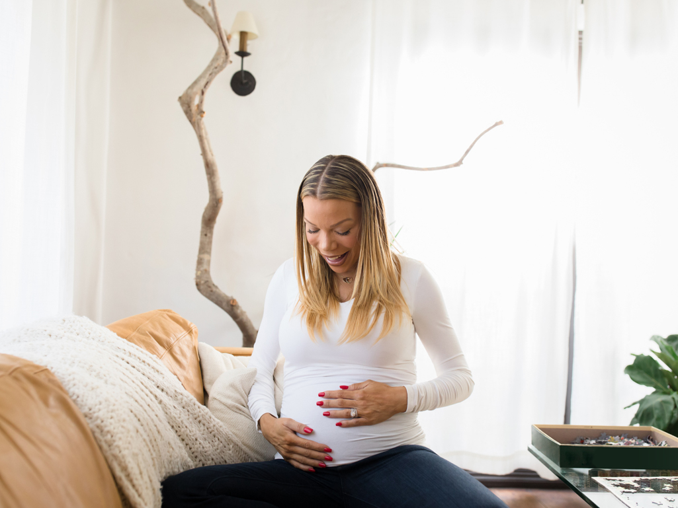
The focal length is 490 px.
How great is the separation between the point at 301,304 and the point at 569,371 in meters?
1.78

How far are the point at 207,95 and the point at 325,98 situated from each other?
576mm

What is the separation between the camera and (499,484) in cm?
234

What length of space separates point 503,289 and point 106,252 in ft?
6.32

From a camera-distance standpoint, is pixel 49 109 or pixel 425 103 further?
pixel 425 103

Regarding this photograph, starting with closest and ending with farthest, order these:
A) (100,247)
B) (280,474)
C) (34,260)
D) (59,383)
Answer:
(59,383), (280,474), (34,260), (100,247)

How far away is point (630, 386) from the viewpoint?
2.35 metres

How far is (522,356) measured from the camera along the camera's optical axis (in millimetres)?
2344

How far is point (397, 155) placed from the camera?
7.79 ft

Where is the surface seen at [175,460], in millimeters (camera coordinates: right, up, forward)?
(-359, -453, 1073)

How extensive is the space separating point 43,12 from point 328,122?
1226 millimetres

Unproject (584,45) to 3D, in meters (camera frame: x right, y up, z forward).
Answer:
(1.21, 1.03, 2.41)

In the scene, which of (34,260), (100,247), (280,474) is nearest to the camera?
(280,474)

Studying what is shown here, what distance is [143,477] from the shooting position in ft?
2.97

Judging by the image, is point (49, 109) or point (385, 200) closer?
point (49, 109)

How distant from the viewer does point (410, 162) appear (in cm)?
238

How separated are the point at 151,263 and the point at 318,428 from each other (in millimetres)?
1519

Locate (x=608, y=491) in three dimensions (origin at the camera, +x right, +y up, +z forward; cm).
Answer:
(68, -60, 123)

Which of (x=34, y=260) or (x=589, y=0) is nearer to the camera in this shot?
(x=34, y=260)

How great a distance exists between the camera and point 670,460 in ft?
4.55

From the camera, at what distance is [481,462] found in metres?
2.34

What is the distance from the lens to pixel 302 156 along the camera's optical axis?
2.41 meters

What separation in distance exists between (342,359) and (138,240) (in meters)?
1.54
